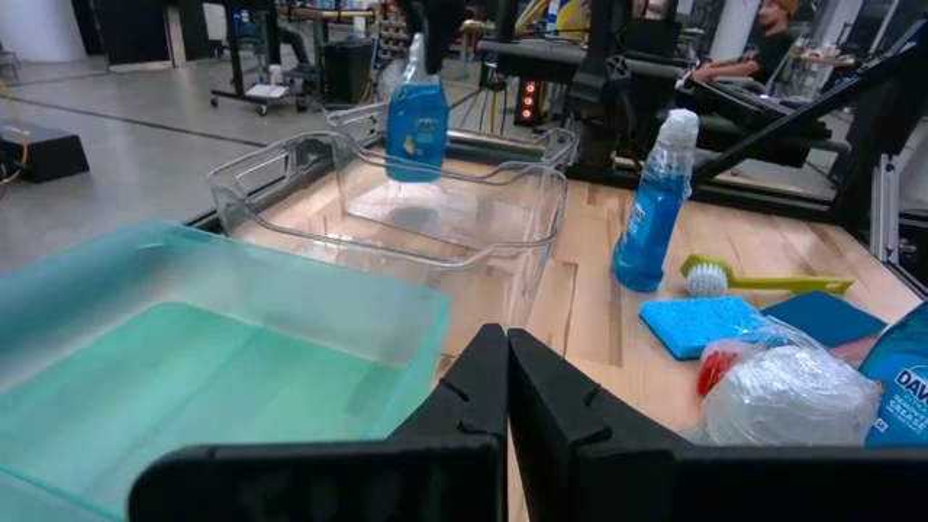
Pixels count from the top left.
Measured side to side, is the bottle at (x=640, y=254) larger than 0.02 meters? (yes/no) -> Yes.
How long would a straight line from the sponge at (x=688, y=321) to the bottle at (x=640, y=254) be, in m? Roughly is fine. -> ~0.08 meters.
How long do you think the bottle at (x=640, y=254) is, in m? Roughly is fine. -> ~0.17 meters.
